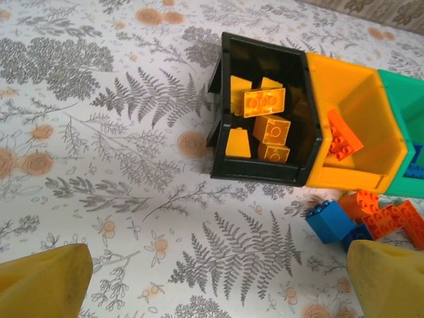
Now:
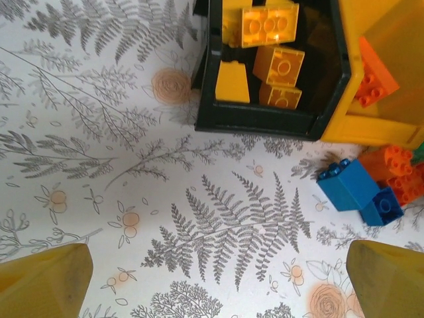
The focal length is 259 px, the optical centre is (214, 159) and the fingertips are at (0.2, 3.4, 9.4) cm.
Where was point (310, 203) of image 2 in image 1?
[300, 236]
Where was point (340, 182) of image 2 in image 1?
[322, 218]
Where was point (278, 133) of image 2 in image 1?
[272, 180]
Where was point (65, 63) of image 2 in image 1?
[116, 128]
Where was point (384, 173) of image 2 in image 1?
[358, 212]
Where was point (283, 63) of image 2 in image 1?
[275, 129]
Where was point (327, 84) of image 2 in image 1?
[307, 144]
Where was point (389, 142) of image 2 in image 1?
[361, 188]
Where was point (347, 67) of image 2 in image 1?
[320, 133]
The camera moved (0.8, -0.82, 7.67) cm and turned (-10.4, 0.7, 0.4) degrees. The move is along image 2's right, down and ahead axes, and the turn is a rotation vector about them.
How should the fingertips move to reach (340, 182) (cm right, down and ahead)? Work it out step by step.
In image 1: (322, 218)
Lens distortion: small
Corrected for the turn = (322, 218) rotated by (10.4, -0.7, -0.4) degrees = (316, 169)
Shift in x = 316 − 340 = -24 px
Pixels from centre = 316 − 214 = 102 px
Depth = (focal length × move right − pixels from centre × move ahead) ÷ shift = (259 × 0.8 − 102 × 7.67) ÷ (-24) = (207.2 − 782.34) ÷ (-24) = -575.14 ÷ (-24) = 24.0 cm
Right of the camera = (x − centre x) × depth ÷ focal length = (340 − 214) × 24.0 ÷ 259 = 11.7 cm
Down from the camera = (y − centre y) × depth ÷ focal length = (182 − 159) × 24.0 ÷ 259 = 2.1 cm
Offset = (right, down, depth) − fingertips = (11.7, 2.1, 24.0) − (0.2, 3.4, 9.4) = (11.5, -1.3, 14.6) cm
Would closing now pinch that exact spot? no
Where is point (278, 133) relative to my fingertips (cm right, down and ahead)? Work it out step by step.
In image 1: (272, 180)
Lens distortion: small
Corrected for the turn = (272, 180) rotated by (10.4, -0.7, -0.4) degrees = (269, 132)
Shift in x = 269 − 278 = -9 px, too small to triangulate
Depth ≈ 23.4 cm
Right of the camera = (x − centre x) × depth ÷ focal length = (278 − 214) × 23.4 ÷ 259 = 5.8 cm
Down from the camera = (y − centre y) × depth ÷ focal length = (133 − 159) × 23.4 ÷ 259 = -2.3 cm
Offset = (right, down, depth) − fingertips = (5.8, -2.3, 23.4) − (0.2, 3.4, 9.4) = (5.6, -5.7, 14.0) cm
Would closing now pinch that exact spot? no
